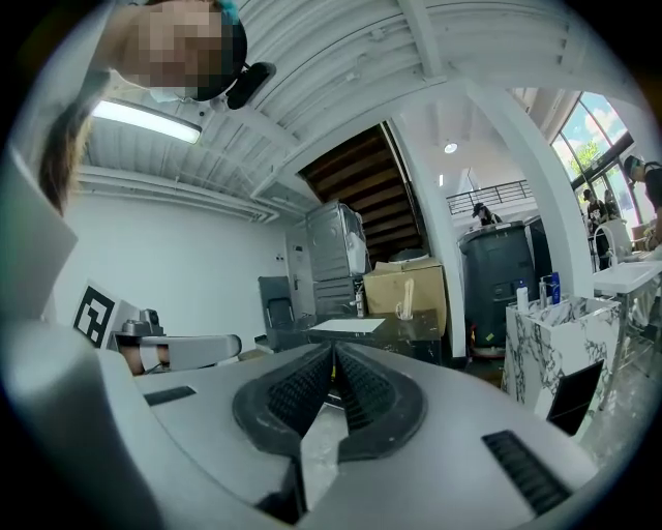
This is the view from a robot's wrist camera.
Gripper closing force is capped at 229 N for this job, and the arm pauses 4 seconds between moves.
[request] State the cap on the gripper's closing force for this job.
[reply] 229 N
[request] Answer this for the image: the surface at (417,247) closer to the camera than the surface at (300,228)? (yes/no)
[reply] Yes.
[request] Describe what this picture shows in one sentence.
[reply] A fisheye view past a gripper's dark jaws shows a white-walled room with a cardboard box on a dark table, a large dark bin, a marble-patterned block and a few people.
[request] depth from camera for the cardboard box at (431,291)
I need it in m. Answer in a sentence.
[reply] I'd estimate 0.86 m.
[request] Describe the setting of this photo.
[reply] It is an indoor space with white walls, a white beamed ceiling and tall windows on the right.
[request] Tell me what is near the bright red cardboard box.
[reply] The cardboard box is brown, not red.
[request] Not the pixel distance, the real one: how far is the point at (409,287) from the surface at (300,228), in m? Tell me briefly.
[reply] Close to 3.26 m.
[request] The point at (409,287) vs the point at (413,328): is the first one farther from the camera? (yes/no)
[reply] Yes.
